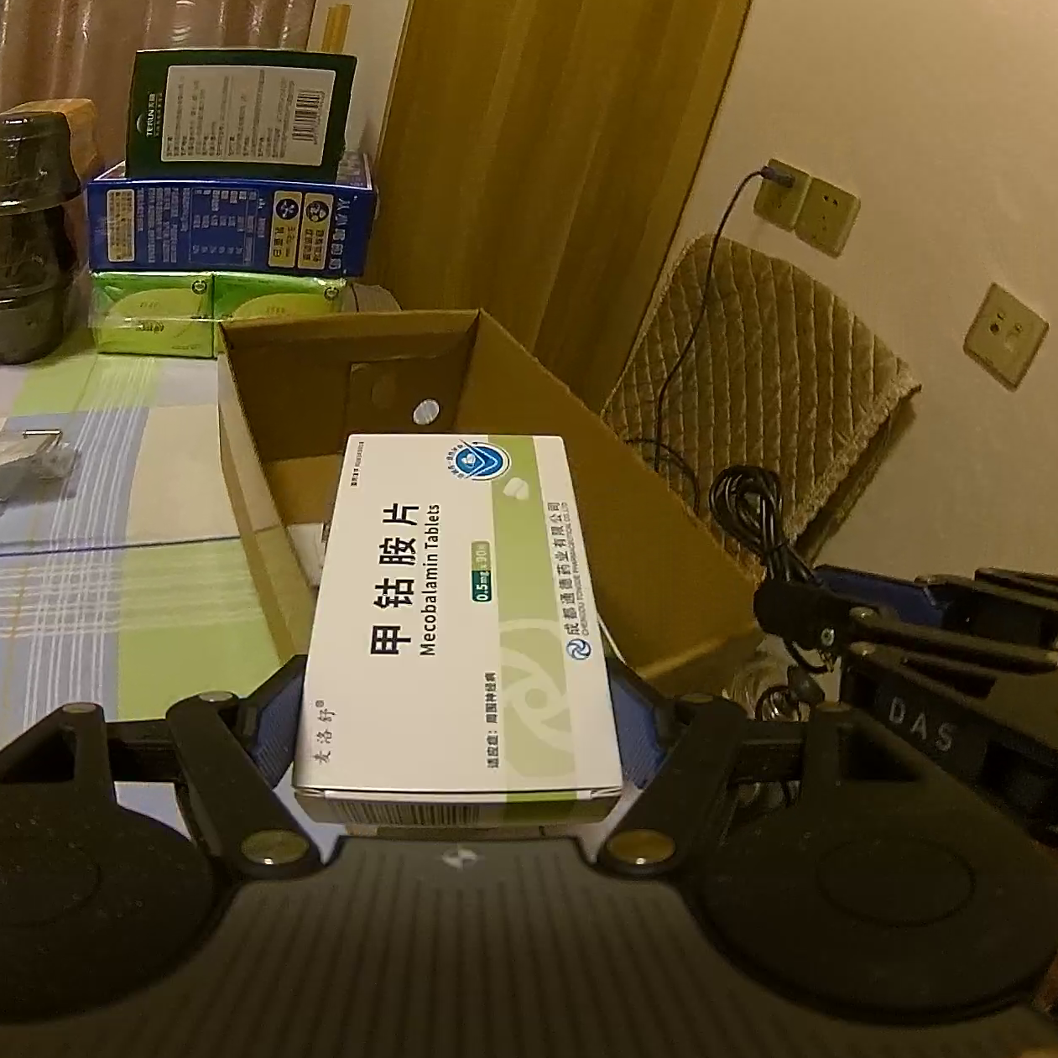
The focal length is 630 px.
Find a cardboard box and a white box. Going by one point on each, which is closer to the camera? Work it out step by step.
Cardboard box: pixel (301, 385), depth ≈ 45.6 cm
White box: pixel (455, 680), depth ≈ 13.4 cm
Depths: 13.4 < 45.6
Answer: white box
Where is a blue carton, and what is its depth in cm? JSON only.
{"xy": [273, 226], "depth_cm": 51.5}
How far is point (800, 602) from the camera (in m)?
0.181
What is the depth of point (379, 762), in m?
0.121
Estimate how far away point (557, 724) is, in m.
0.127
